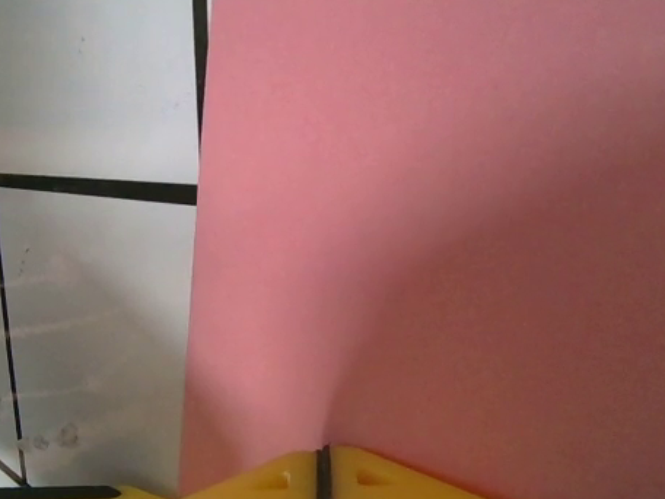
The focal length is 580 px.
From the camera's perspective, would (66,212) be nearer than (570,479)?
No

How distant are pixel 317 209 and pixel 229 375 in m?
0.040

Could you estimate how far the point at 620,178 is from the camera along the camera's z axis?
0.063 metres

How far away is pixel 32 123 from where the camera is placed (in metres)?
0.144

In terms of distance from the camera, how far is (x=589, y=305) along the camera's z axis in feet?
0.217

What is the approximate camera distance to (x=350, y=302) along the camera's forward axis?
0.288 ft

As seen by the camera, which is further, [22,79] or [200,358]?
[22,79]

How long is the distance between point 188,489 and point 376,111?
0.299ft

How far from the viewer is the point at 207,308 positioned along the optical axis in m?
0.110

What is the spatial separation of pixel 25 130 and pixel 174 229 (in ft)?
0.214

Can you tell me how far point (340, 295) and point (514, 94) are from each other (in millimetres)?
38

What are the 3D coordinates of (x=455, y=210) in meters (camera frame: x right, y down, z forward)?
(0.016, -0.005, 0.075)

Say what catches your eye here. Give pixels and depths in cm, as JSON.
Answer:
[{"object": "paper", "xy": [503, 203], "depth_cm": 7.1}]

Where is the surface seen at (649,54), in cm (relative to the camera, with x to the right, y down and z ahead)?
(3.2, -2.0, 6.0)

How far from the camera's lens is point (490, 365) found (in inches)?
2.95

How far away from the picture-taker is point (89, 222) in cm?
13.4

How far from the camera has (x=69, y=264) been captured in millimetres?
143

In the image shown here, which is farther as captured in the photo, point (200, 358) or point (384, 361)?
point (200, 358)
